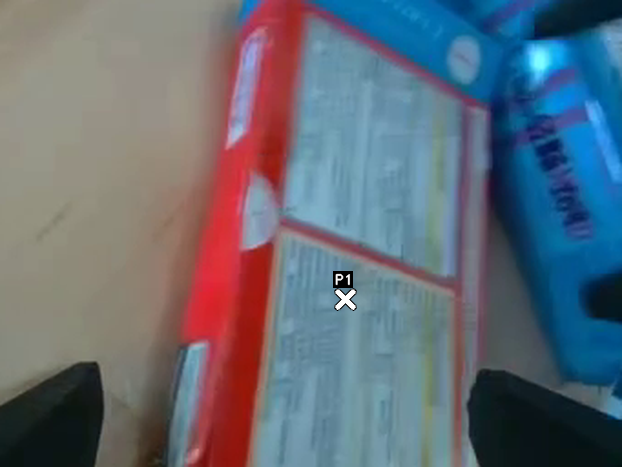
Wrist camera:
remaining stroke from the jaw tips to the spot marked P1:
1.1 inches
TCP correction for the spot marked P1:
right 0.6 inches and up 0.3 inches
